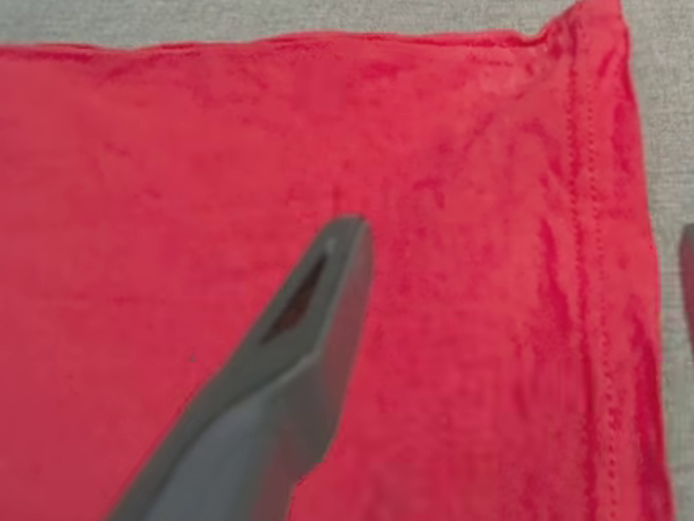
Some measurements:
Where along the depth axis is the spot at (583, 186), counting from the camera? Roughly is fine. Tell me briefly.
171 millimeters from the camera.
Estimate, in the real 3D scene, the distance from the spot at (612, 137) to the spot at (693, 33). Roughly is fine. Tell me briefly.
51 millimeters
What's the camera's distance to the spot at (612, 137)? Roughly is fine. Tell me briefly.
Looks like 177 millimeters.
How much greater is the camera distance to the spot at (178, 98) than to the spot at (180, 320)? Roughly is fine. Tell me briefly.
Around 37 millimeters, I think.
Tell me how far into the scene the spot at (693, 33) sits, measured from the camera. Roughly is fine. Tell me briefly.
199 millimeters or so.
